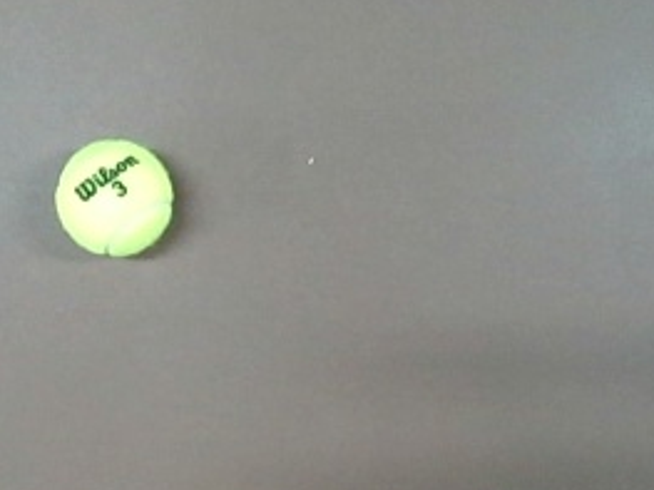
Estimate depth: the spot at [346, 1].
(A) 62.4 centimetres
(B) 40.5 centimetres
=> (A) 62.4 centimetres
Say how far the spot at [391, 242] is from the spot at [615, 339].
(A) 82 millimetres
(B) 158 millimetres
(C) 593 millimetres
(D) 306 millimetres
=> (B) 158 millimetres
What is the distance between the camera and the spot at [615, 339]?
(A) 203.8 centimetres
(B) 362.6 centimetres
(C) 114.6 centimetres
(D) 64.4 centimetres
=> (D) 64.4 centimetres
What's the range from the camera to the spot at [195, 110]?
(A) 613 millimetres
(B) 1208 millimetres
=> (A) 613 millimetres
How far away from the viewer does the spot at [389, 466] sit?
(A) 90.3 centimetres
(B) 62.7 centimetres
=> (B) 62.7 centimetres
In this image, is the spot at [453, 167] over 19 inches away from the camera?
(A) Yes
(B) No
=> (A) Yes
